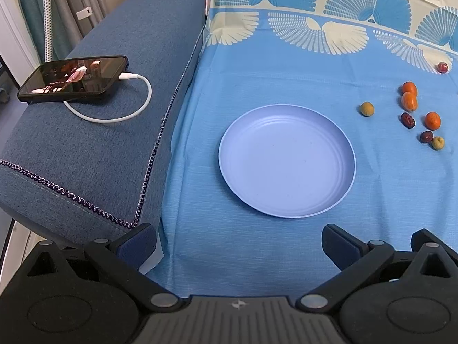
**Question:** Is it the small dark fruit at (407, 119) or the denim armrest at (75, 180) that's farther from the camera?
a. the small dark fruit
b. the denim armrest
**Answer:** a

**Question:** What's the z-distance of the dark red fruit at (426, 136) from the camera?
a. 6.9 inches
b. 15.0 inches
c. 3.2 inches
d. 32.5 inches
**Answer:** b

**Question:** Between the plate at (287, 159) and the black smartphone at (73, 79), which is at greater depth?
a. the black smartphone
b. the plate
**Answer:** b

**Question:** Width of the plate at (287, 159) please.
a. 3.9 inches
b. 32.5 inches
c. 16.0 inches
d. 7.9 inches
**Answer:** d

